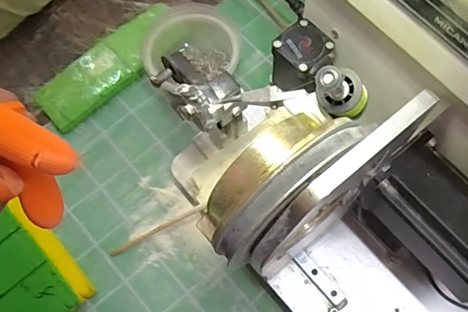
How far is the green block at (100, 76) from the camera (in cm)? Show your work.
Opposite edges: (38, 108), (167, 7)
Physical size ≈ 18.9 cm
Apparent size = √((167 − 38)² + (108 − 7)²) = 164 px
Focal length ≈ 430 px
Distance = focal length × physical size / apparent size = 430 × 18.9 / 164 = 49.6 cm
